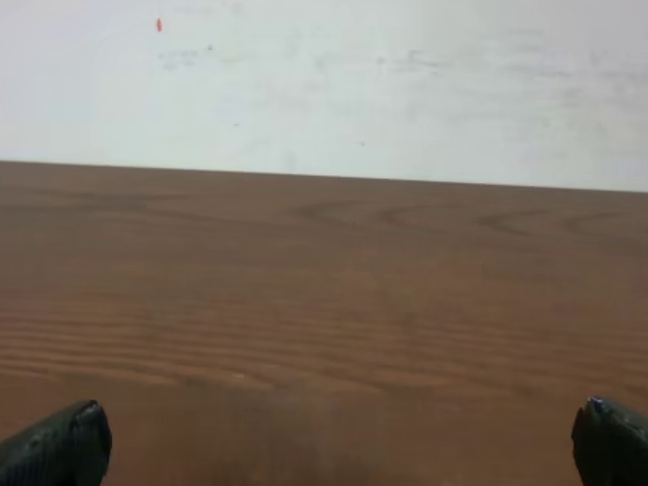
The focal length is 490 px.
> Camera distance of the spot at pixel 40,221? [inches]
19.1 inches
> Is the spot at pixel 120,233 nearer to the camera than the spot at pixel 411,374, or the other way round?
the spot at pixel 411,374
> Depth estimate for the white wall located at 341,53, please. [inches]
20.6 inches
> Give me the direct distance from the white wall located at 341,53 to the spot at pixel 65,335. [inches]
14.8 inches
> How far does the spot at pixel 65,335 lie from the point of view of this shot? [inches]
13.9 inches
> Depth reading at the spot at pixel 518,180? [inches]
23.2 inches
> Estimate, in the real 3D scene, the distance from the spot at pixel 411,374 to the spot at pixel 40,221. [inches]
15.2 inches
> does the camera sit more than 21 inches from the spot at pixel 292,373
(yes/no)
no
